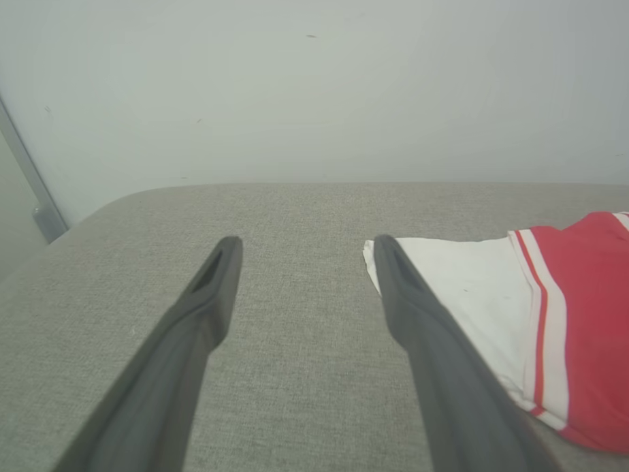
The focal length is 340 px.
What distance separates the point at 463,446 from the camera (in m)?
0.06

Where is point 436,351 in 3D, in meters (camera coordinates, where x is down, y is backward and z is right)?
(0.024, -0.068, 0.025)

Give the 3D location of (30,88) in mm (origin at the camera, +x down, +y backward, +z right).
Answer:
(-276, -598, -535)

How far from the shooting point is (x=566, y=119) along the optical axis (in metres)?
0.49

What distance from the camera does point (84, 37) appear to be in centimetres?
53.0

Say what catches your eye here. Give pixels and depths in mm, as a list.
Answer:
- wall (328, 90): 523 mm

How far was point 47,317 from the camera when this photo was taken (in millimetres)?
264

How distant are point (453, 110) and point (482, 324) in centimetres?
40.9

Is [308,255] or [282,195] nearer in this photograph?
[308,255]

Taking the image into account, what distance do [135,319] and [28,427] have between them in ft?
0.28

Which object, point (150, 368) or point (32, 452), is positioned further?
point (32, 452)

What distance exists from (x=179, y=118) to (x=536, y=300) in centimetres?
59.7

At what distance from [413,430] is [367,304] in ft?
0.28

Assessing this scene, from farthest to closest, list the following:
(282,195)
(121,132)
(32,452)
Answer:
1. (121,132)
2. (282,195)
3. (32,452)

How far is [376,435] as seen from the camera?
0.556ft

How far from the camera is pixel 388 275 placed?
3.51 inches

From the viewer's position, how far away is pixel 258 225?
343mm

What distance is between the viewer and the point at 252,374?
0.666ft
